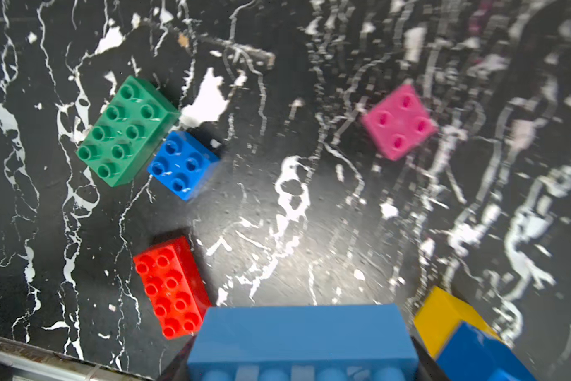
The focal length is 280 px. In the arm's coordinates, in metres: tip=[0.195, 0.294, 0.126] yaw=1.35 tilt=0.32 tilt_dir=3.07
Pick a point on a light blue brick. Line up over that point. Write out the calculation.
Light blue brick: at (301, 332)
Where the gripper would land: (309, 349)
Offset right in the picture ~ -0.002 m
Offset up in the picture ~ 0.017 m
Picture right, in the arm's axes = (cos(yaw), sin(yaw)) = (cos(1.35), sin(1.35)) = (0.219, 0.976)
Picture up, in the arm's axes = (-sin(yaw), cos(yaw)) = (-0.976, 0.219)
Move = offset right * picture right + offset up * picture up = -0.002 * (0.219, 0.976) + 0.017 * (-0.976, 0.219) = (-0.017, 0.002) m
Target = tip + move = (0.195, 0.294) + (-0.017, 0.002) = (0.178, 0.296) m
Distance to move = sqrt((-0.017)**2 + 0.002**2) = 0.017 m
Lined up before the move (within 0.02 m)? 0.017 < 0.02, so yes
